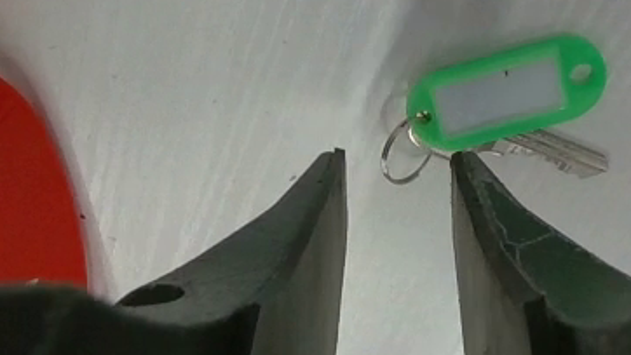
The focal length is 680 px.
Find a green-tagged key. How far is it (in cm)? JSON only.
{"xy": [534, 86], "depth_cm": 16.5}
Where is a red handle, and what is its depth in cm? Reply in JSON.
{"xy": [14, 216], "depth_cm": 16.3}
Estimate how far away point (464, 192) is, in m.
0.119
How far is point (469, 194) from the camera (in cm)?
11.7
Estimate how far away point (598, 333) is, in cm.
4.3
